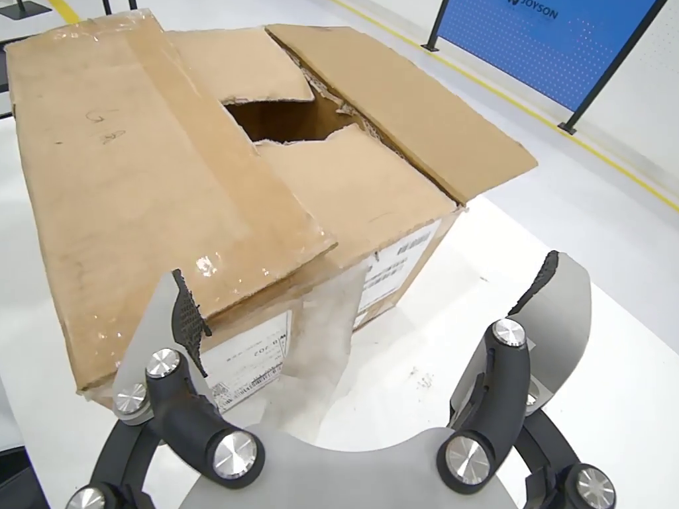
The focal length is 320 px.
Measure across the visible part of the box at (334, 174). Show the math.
Real span ≈ 33.9 cm
Opposite edges: (40, 240), (506, 136)
Span in the image = √((506 − 40)² + (240 − 136)²) = 477 px
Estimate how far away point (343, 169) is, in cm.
23.6
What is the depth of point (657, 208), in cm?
199.0
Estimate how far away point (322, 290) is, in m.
0.19
